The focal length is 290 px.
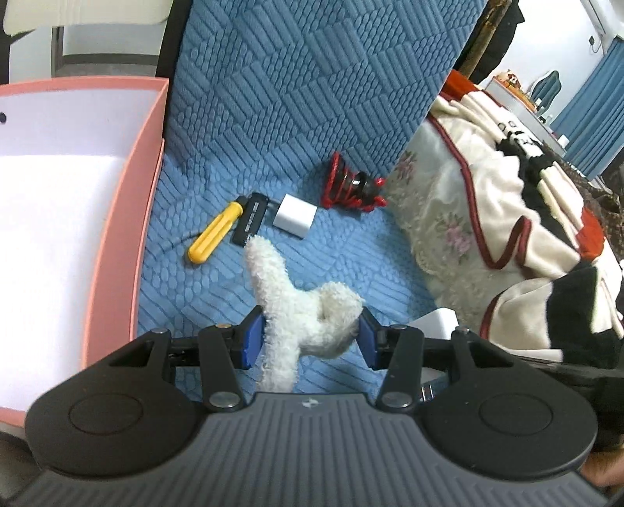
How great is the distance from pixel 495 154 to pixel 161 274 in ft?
1.549

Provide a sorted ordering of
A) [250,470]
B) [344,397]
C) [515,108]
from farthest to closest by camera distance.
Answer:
[515,108] → [344,397] → [250,470]

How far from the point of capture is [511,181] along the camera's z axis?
323mm

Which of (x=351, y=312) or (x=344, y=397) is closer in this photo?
(x=344, y=397)

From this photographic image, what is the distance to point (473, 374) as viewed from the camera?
2.48 inches

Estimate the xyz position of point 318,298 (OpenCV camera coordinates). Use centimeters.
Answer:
(0.4, 2.9, 16.0)

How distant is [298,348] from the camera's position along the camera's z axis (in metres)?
0.138

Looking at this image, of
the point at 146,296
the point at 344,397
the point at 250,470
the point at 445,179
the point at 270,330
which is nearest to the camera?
the point at 250,470

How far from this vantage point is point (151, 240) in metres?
0.275

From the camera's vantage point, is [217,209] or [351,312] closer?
[351,312]

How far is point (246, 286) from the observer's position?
289 mm

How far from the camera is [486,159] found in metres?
0.344

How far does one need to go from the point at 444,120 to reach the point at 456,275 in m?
0.274

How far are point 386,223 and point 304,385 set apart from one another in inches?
11.41

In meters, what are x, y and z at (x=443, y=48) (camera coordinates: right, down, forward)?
(0.187, -0.278, 0.312)

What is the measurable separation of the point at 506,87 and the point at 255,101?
2.313 meters

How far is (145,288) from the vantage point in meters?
0.241

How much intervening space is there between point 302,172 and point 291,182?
2.1 centimetres

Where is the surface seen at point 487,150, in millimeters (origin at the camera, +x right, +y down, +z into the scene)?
(274, -146, 375)

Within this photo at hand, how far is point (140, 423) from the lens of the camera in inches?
1.81

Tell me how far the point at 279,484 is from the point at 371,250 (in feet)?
1.228

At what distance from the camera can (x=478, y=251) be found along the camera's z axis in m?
0.328

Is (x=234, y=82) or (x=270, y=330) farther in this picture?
(x=234, y=82)
